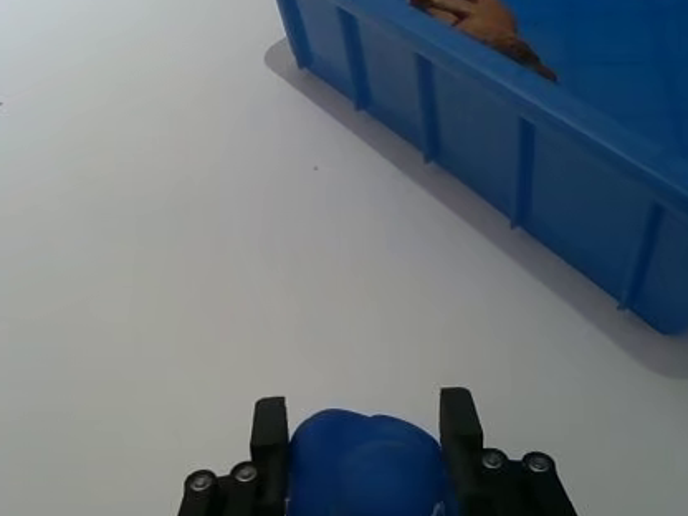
how far the surface at (354, 75) from the surface at (427, 387)
Answer in a sentence.
The distance from the surface at (354, 75) to the surface at (427, 387) is 13.0 centimetres.
How much further from the lens than the small rounded blue toy at pixel (364, 490) is the surface at (625, 331)? Answer in a sentence.
Taking the small rounded blue toy at pixel (364, 490) as the reference, the surface at (625, 331) is farther away by 4.7 centimetres.
